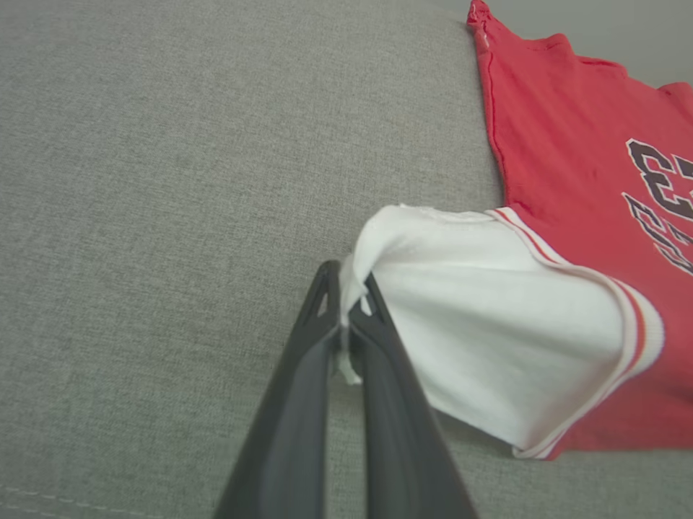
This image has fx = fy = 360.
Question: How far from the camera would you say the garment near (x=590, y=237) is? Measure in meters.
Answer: It's about 0.212 meters away.

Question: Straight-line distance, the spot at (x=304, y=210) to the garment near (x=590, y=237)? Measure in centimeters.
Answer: ~16.8 centimeters

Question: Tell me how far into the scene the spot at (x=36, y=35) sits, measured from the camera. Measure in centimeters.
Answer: It's 21.0 centimeters away.

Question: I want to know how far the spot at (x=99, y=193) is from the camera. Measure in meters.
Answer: Approximately 0.163 meters.

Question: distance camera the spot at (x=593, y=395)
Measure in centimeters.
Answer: It's 13.7 centimeters away.

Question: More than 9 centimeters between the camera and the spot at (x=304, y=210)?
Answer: yes

